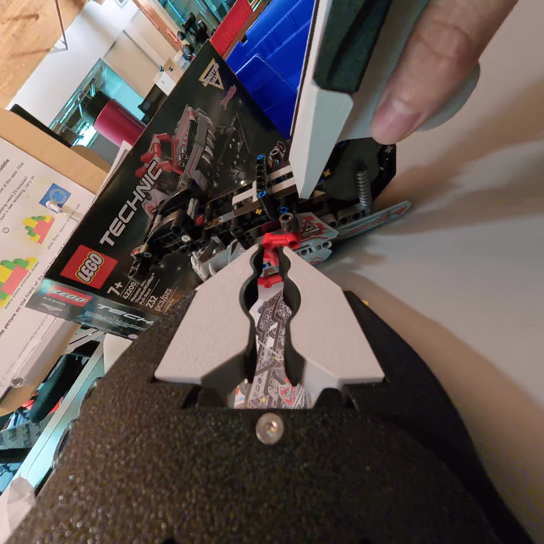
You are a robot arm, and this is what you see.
closest between the point at <143, 152> and the chassis near <265, 202> - The chassis near <265, 202>
est. distance the small red connector near <279, 239> to the chassis near <265, 202> - 2.3 centimeters
range delta the small red connector near <279, 239> minus the point at <296, 319> - 5.7 centimeters
the point at <287, 106> to the point at <367, 281> straight line - 24.3 centimeters
sensor-to-point at <480, 347> distance - 10.0 centimeters
the point at <25, 261> observed depth - 28.2 centimeters
the point at <287, 106> distance to camera - 27.4 centimeters
